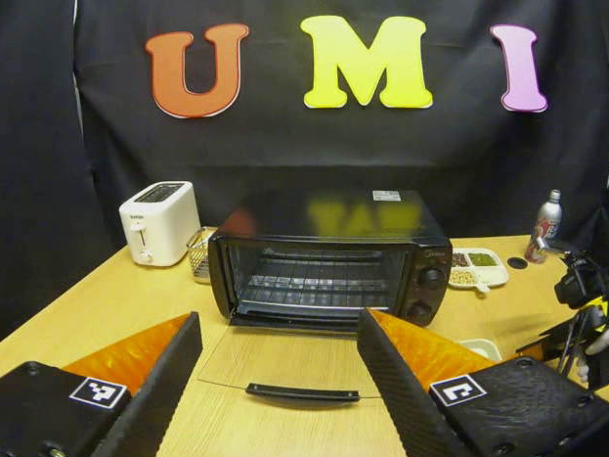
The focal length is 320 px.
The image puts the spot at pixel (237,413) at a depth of 331 millimeters.
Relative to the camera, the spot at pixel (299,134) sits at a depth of 770 millimeters.
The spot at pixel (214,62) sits 690 millimeters from the camera.
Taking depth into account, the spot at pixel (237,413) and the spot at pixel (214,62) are 865 millimeters apart.
